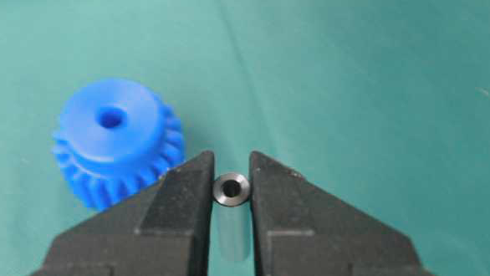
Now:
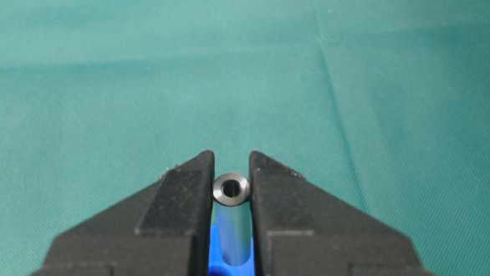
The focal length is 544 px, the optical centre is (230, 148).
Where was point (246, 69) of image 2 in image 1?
out of view
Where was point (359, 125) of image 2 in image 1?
[245, 20]
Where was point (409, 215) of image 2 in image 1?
[286, 81]
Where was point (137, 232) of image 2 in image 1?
on the gripper
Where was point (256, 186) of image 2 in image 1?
on the gripper
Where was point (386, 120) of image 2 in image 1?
[268, 15]
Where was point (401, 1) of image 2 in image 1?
out of view
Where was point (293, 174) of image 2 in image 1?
on the gripper
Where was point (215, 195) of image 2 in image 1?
moved
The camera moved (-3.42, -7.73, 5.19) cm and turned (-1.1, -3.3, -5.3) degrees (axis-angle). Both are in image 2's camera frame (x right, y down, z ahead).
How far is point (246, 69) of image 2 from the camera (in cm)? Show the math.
Same point in image 1: out of view, so can't triangulate
Estimated depth ≈ 32.9 cm
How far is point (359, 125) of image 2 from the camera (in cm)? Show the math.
Same point in image 1: (245, 20)
Lens distortion: small
With the camera's turn undone = (245, 20) rotated by (1.1, 3.3, 5.3) degrees = (289, 12)
Shift in y = 12 - 125 = -113 px
Pixels from centre = 12 - 148 = -136 px
Depth = (focal length * move down - pixels from centre * move ahead) / shift = (544 * (-7.73) - (-136) * 5.19) / (-113) = (-4205.12 - (-705.84)) / (-113) = -3499.28 / (-113) = 31.0 cm
